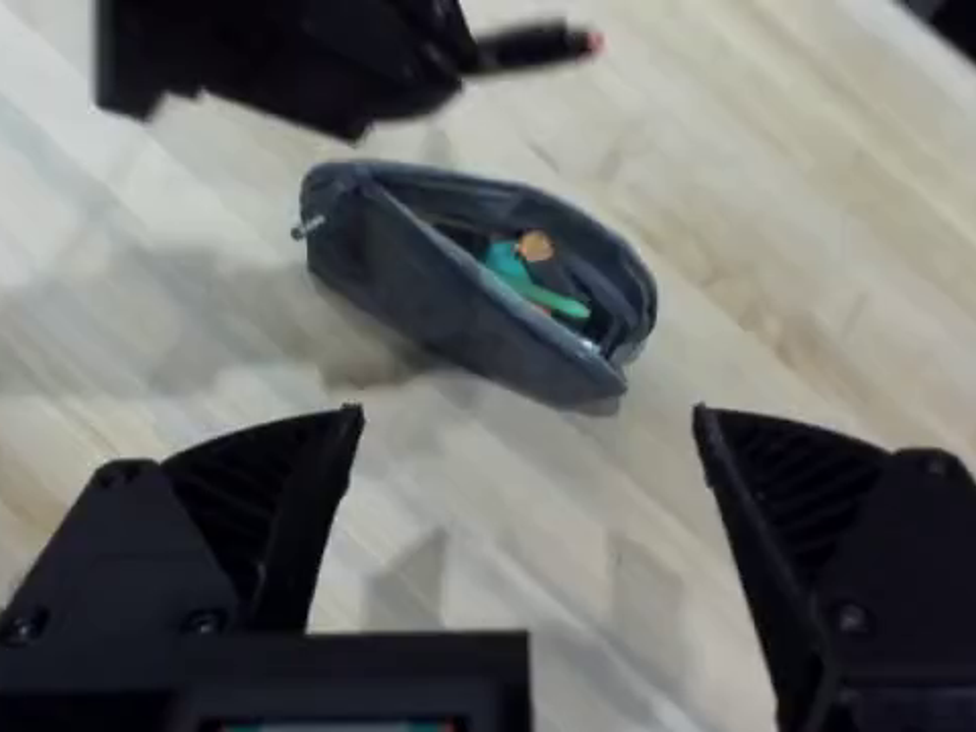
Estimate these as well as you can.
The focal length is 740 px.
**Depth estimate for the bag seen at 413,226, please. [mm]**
About 422 mm.

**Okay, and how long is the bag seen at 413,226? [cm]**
About 23.4 cm.

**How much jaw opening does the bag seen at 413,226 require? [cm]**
About 12.0 cm.

